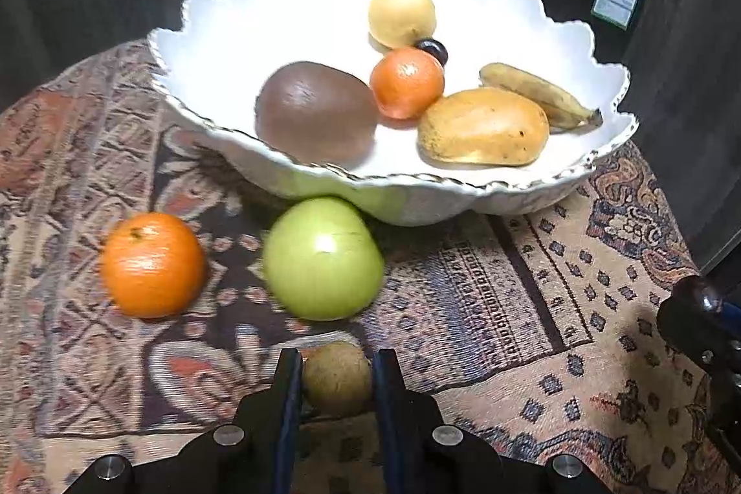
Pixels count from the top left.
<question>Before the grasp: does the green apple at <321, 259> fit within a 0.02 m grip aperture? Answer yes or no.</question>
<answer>No.</answer>
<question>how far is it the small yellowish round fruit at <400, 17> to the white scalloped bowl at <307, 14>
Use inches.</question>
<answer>3.0 in.</answer>
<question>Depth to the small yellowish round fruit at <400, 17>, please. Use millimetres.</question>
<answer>244 mm.</answer>
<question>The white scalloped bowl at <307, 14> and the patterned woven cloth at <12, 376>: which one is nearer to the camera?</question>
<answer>The patterned woven cloth.</answer>
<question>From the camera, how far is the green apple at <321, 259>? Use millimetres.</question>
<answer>141 mm.</answer>
